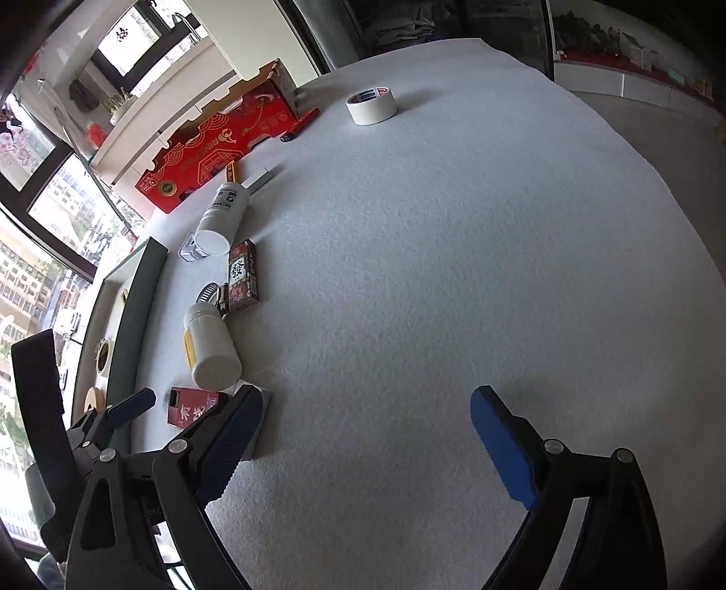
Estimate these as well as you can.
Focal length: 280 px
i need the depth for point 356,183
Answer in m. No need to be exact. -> Roughly 0.22 m from the viewpoint.
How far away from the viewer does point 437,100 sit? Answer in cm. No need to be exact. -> I'd say 25 cm.
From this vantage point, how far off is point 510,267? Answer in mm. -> Looks like 144 mm.
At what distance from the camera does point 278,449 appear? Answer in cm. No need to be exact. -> Somewhere near 15 cm.
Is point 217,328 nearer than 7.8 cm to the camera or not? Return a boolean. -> false
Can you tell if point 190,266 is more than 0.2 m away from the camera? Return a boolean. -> true
